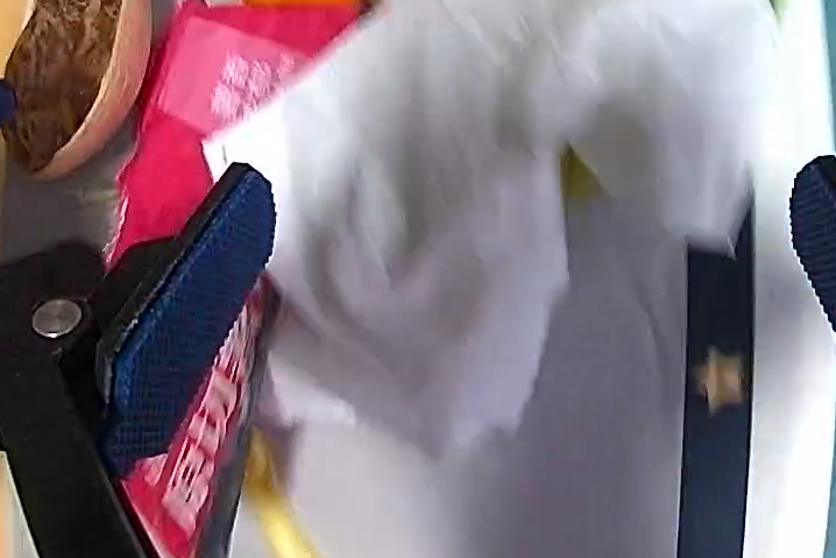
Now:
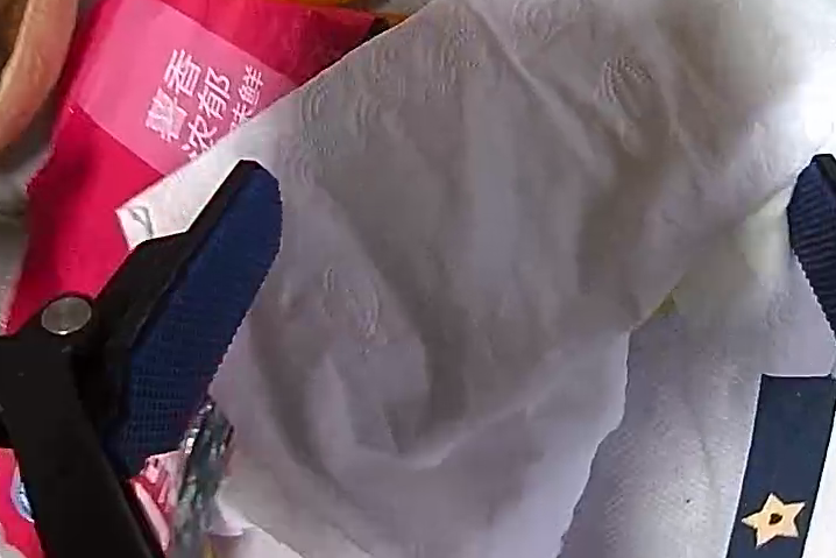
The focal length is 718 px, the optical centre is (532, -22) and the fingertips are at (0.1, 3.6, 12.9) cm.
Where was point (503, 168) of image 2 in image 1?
[454, 106]
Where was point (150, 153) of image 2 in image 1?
[215, 128]
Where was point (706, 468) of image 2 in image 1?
[651, 326]
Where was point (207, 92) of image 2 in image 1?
[255, 78]
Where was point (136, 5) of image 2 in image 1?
[196, 29]
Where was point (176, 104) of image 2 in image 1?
[232, 91]
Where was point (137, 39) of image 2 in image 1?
[199, 52]
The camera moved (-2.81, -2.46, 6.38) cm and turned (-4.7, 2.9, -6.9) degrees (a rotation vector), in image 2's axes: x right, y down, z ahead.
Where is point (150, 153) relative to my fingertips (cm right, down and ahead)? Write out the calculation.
Match in image 1: (215, 128)
Lens distortion: too large to triangulate
Depth ≈ 15.6 cm
Right of the camera ≈ -9.4 cm
Down from the camera ≈ 4.3 cm
From the fingertips = (right, down, depth) − fingertips = (-9.4, 4.3, 15.6) − (0.1, 3.6, 12.9) = (-9.5, 0.7, 2.7) cm
Between the fingers? no
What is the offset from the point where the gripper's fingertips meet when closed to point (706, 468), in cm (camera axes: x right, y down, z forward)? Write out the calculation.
Match in image 1: (651, 326)
Lens distortion: too large to triangulate
Depth ≈ 14.0 cm
Right of the camera ≈ 4.2 cm
Down from the camera ≈ 11.8 cm
From the fingertips = (right, down, depth) − fingertips = (4.2, 11.8, 14.0) − (0.1, 3.6, 12.9) = (4.1, 8.2, 1.1) cm
Between the fingers? no
